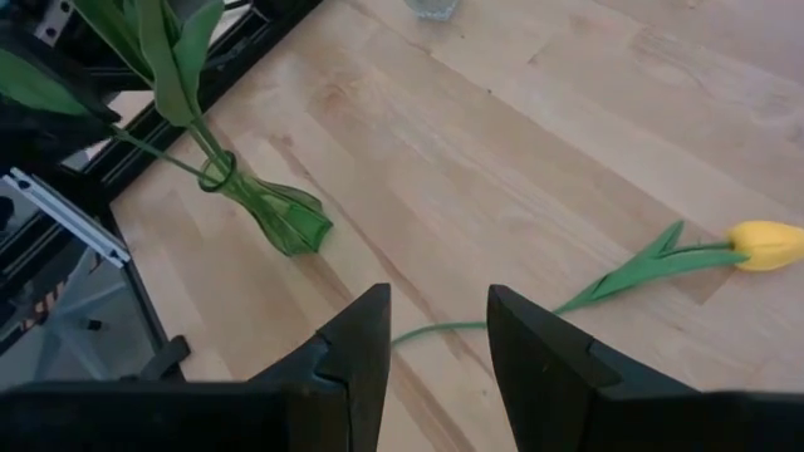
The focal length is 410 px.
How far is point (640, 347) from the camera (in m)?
0.287
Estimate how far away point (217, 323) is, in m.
0.417
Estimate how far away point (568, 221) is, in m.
0.336
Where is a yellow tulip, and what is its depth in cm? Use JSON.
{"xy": [769, 240], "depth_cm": 26.1}
